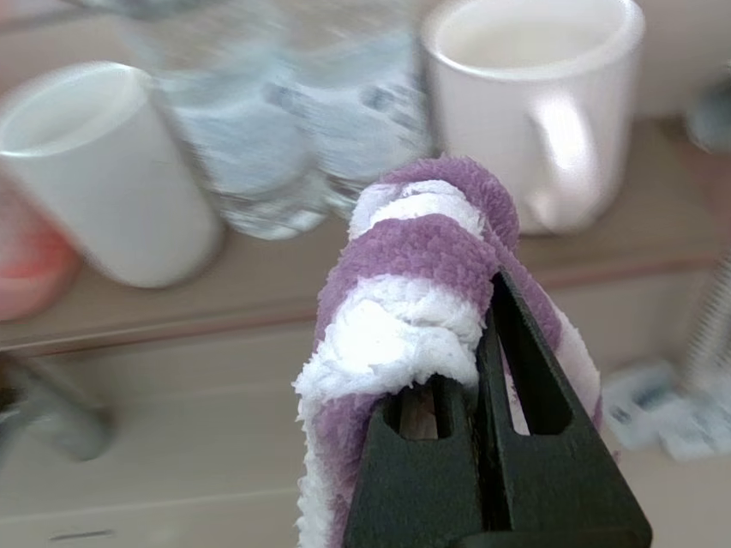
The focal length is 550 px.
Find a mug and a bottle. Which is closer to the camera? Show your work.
Mug: at (532, 41), depth ≈ 25.0 cm
Bottle: at (353, 54), depth ≈ 22.7 cm
Compare the depths: 22.7 < 25.0
Closer: bottle
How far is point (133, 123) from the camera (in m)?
0.241
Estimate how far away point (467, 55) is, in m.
0.240
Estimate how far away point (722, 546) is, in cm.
45.5
